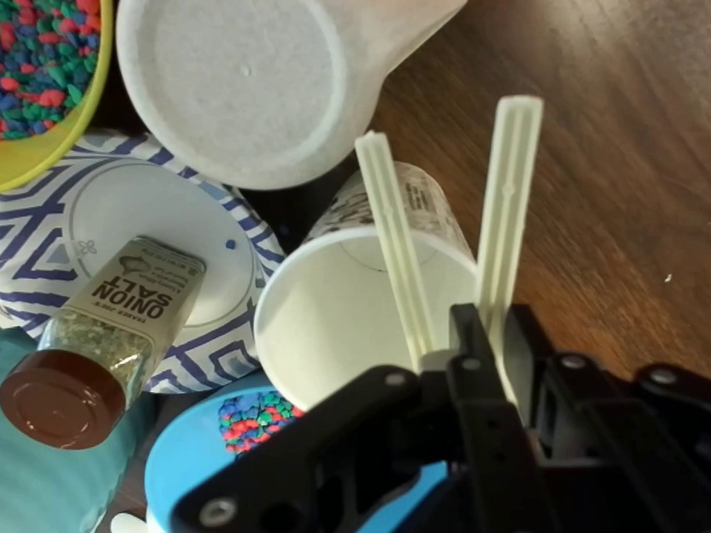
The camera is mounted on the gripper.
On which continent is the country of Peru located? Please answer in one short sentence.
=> Peru is located in South America.
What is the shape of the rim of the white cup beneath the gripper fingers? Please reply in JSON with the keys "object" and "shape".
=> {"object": "rim of the white cup", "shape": "round"}
The blue-patterned white dish at pixel (x=31, y=243) and the pale round-topped jug at pixel (x=244, y=82): which of them is farther from the lens?
=> I think the blue-patterned white dish.
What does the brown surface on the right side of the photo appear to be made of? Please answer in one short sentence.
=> It appears to be made of wood or a wood-effect material.
is the smooth blue bowl at pixel (x=185, y=443) more distant from the lens than the spot at pixel (x=509, y=200)
=> yes
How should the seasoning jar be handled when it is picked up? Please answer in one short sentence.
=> It should be gripped firmly but gently around its body, with the cap kept closed to avoid spilling the contents.
